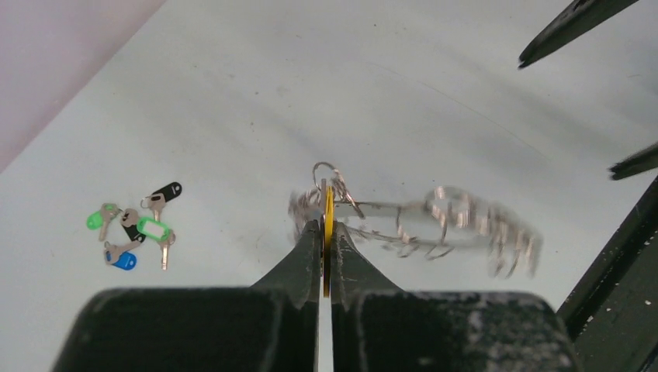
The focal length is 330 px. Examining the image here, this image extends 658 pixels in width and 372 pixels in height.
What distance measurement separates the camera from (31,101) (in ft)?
1.601

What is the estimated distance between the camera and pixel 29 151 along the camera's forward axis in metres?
0.511

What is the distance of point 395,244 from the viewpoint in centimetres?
39.6

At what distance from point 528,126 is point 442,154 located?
0.357 ft

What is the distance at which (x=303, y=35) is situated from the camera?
0.485m

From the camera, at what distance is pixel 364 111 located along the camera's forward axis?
442mm

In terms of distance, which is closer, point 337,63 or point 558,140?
point 558,140

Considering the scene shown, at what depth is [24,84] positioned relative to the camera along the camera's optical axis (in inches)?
18.44

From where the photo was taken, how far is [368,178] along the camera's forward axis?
0.420 m

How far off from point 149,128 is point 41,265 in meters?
0.240

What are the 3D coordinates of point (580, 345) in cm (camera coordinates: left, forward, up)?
(-25.6, 34.1, -16.4)

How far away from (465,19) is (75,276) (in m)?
0.635

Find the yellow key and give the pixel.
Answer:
(330, 204)

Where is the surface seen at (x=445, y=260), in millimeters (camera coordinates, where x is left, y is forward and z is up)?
(-131, 383, -86)

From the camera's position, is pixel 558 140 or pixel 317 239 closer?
pixel 317 239

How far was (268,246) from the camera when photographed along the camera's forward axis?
419mm

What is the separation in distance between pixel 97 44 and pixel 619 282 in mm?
752

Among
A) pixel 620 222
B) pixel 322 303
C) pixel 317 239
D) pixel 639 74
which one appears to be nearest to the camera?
pixel 322 303
